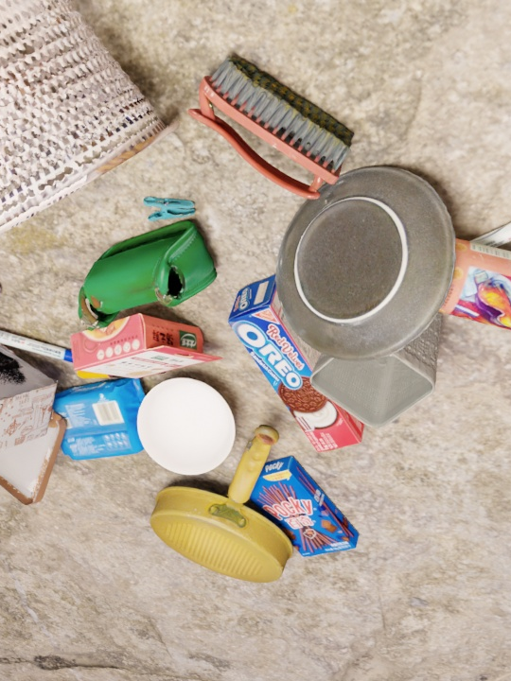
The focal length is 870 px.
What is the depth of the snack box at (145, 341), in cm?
97.0
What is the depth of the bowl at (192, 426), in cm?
104.1
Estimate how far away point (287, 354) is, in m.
0.91
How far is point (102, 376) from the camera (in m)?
1.07
